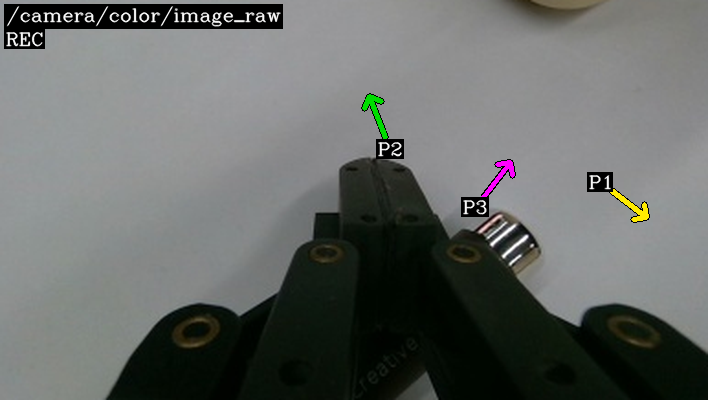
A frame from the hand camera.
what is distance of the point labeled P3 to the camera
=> 11.7 cm
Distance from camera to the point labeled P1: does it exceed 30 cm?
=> no
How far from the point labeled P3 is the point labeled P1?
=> 3.9 cm
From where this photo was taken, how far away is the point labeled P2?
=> 12.7 cm
